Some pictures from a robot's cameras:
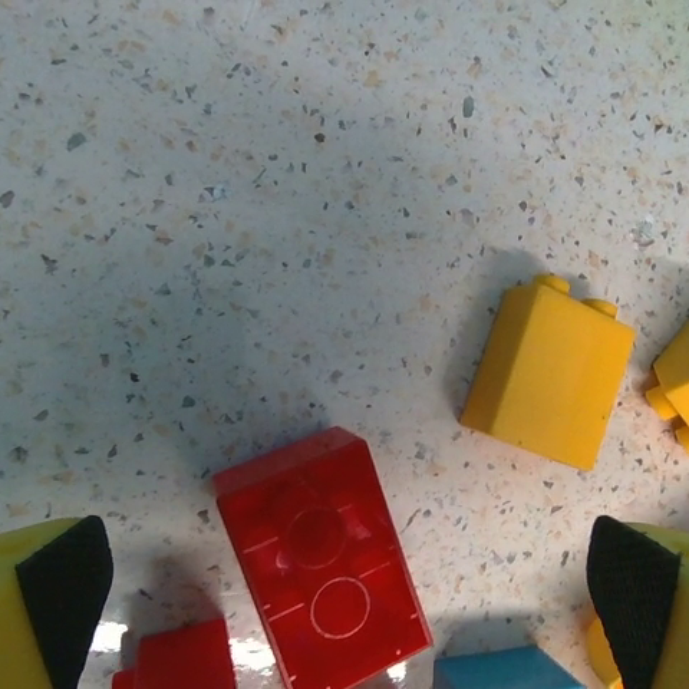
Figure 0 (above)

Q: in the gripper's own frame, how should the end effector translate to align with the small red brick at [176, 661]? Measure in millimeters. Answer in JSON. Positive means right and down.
{"right_mm": -36, "down_mm": 39}

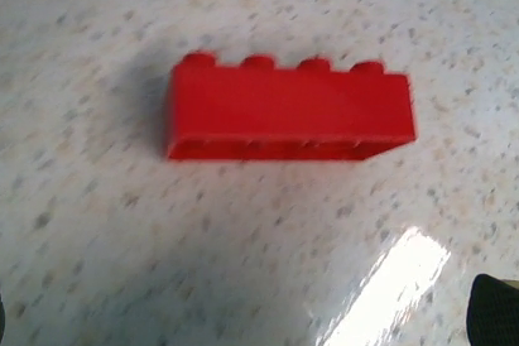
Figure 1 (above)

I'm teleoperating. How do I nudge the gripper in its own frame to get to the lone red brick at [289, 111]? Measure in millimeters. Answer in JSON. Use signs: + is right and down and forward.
{"right_mm": 13, "down_mm": -20, "forward_mm": 43}

